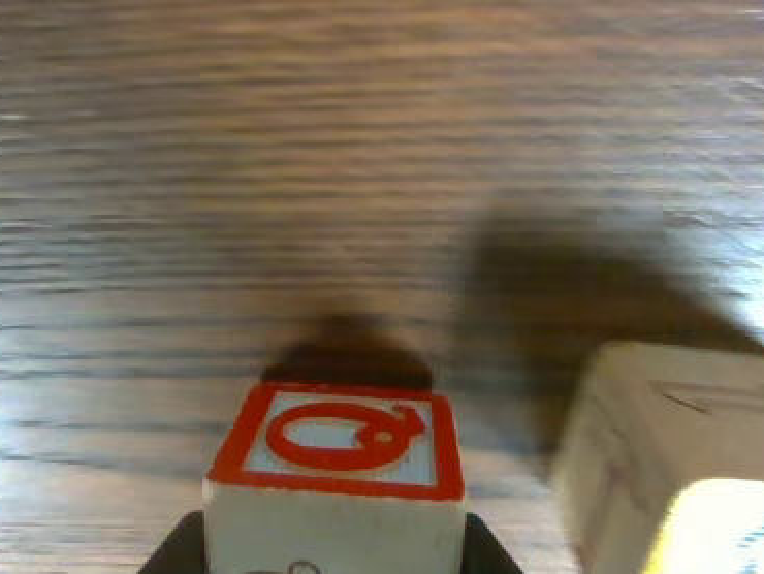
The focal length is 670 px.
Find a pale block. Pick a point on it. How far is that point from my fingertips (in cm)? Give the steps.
Where the fingertips would meet: at (325, 549), depth ≈ 9.5 cm
Pale block: at (335, 490), depth ≈ 7.4 cm
Ahead = object depth − fingertip depth = 7.4 − 9.5 = -2.1 cm
Right of the fingertips ≈ 0.1 cm
Down from the fingertips ≈ -1.4 cm
Distance = √(ahead² + right² + down²) = √((-2.1)² + 0.1² + (-1.4)²) = 2.5 cm
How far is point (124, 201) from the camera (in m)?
0.091
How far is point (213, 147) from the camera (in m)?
0.088
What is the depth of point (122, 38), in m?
0.082
